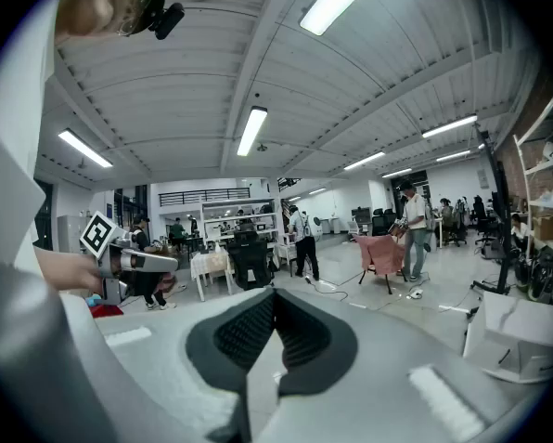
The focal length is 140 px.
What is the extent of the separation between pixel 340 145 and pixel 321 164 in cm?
125.7

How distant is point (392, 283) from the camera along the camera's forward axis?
1.82 m

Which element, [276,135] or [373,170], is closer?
[276,135]

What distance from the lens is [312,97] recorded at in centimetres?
169.0

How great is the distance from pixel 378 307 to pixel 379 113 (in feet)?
10.83

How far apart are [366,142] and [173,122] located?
430.4 centimetres

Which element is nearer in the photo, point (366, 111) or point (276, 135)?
point (366, 111)

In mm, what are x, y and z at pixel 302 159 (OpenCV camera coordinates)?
(698, -1633, 3491)

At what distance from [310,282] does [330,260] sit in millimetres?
1471

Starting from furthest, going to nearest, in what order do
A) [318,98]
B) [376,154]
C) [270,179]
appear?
[270,179]
[376,154]
[318,98]

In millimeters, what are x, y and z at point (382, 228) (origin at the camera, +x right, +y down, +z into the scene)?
(2962, 204, 3400)

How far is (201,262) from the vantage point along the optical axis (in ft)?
7.18

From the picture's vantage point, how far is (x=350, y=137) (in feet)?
9.50

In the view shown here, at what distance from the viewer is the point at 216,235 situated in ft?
10.80

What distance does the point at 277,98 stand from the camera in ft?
5.48

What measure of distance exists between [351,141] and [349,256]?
308.5 centimetres

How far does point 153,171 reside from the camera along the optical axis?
2.87 m

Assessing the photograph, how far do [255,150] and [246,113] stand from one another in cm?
123.1

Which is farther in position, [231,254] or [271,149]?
[271,149]

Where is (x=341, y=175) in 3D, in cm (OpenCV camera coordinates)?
(264.2, -183.5, 526.0)

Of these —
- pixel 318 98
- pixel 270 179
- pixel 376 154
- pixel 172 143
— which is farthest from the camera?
pixel 270 179

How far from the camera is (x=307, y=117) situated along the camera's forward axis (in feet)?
7.05

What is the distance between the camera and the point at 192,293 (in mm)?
2420
